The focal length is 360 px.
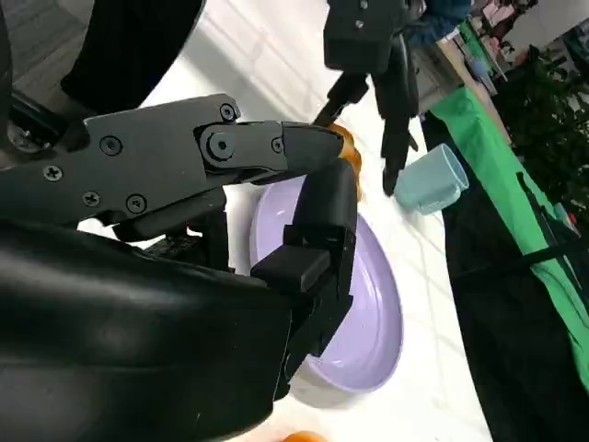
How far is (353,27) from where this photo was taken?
249 millimetres

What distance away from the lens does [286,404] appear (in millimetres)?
239

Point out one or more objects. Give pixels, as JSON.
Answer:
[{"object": "purple plate", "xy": [378, 304]}, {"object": "teal cup", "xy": [438, 180]}]

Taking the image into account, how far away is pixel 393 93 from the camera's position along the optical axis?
0.29 metres

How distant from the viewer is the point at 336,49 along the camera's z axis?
10.16 inches
